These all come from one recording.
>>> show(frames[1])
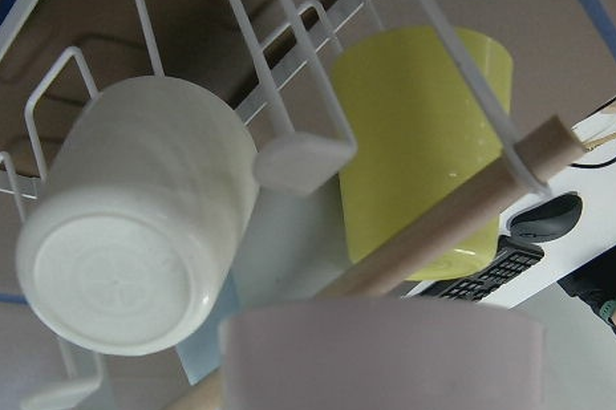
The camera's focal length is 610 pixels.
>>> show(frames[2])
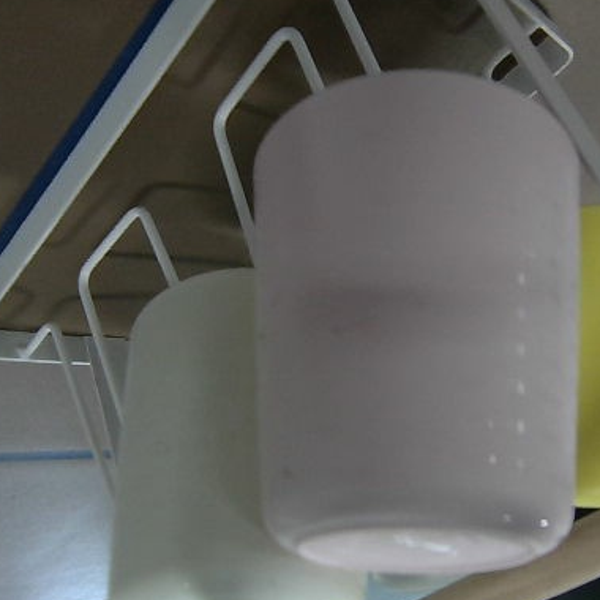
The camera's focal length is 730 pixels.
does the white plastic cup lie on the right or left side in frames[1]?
left
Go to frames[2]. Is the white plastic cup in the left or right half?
right
